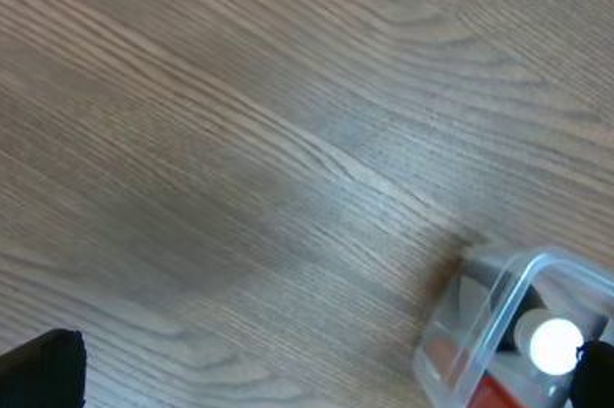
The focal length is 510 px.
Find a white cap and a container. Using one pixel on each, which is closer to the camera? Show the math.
White cap: at (547, 335), depth ≈ 26.0 cm
Container: at (525, 295), depth ≈ 29.1 cm
Comparison: 26.0 < 29.1
Answer: white cap
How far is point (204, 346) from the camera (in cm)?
35.3
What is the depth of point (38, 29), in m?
0.33
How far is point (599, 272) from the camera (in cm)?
39.1
